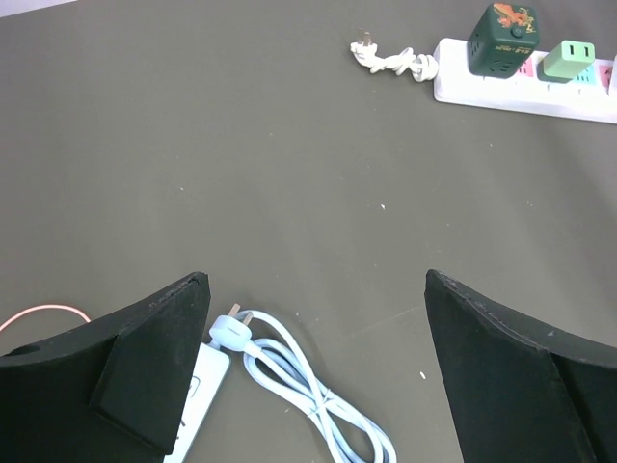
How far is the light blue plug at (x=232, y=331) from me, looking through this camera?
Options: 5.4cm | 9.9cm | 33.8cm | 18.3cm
33.8cm
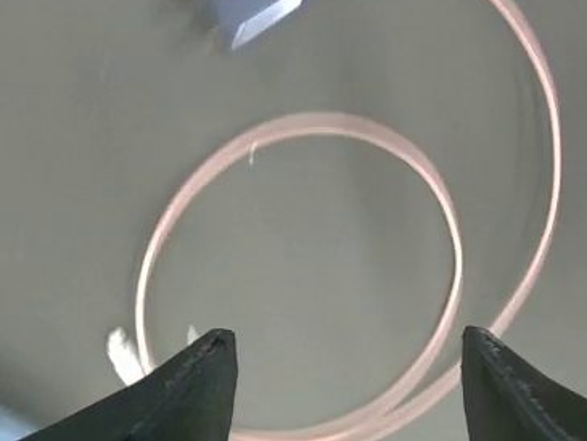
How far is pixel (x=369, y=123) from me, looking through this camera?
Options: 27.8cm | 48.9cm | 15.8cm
27.8cm
